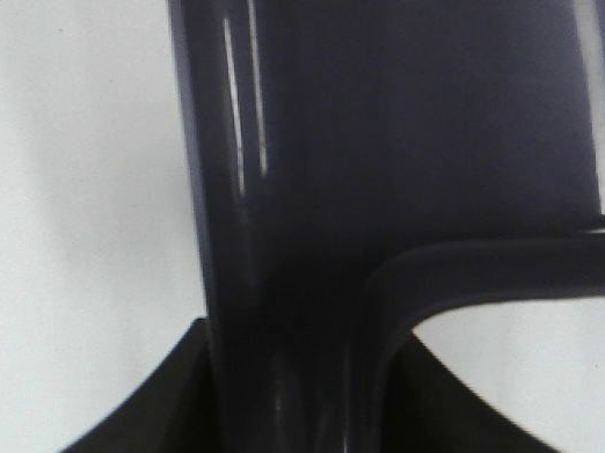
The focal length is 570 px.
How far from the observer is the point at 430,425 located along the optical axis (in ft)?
0.29

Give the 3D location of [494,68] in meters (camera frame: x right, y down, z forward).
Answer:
(0.042, -0.035, 0.126)

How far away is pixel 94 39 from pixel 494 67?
104 mm

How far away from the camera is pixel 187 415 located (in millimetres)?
82

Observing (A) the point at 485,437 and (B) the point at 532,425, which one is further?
(B) the point at 532,425

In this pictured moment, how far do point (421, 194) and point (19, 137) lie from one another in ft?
0.38

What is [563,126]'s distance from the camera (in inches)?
5.11

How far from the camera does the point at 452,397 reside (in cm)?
8.7

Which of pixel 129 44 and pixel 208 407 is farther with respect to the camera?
pixel 129 44

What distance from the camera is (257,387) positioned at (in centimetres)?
13.6

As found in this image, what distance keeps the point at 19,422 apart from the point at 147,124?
11.5 centimetres

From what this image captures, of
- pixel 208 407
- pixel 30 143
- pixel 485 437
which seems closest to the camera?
pixel 485 437

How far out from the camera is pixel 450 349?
188mm

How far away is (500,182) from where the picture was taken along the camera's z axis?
0.13 meters

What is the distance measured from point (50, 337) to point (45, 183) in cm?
5.2

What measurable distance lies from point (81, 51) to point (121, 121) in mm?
21

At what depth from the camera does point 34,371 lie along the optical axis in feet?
0.62

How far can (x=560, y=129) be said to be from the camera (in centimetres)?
13.0

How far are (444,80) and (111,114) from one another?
0.09 metres

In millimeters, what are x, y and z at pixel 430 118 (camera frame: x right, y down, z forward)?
(29, -24, 128)

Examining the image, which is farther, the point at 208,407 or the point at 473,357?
the point at 473,357

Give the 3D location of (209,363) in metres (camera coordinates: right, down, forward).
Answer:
(-0.016, 0.023, 0.098)

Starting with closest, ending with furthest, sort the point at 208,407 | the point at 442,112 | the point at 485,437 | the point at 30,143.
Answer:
1. the point at 485,437
2. the point at 208,407
3. the point at 442,112
4. the point at 30,143
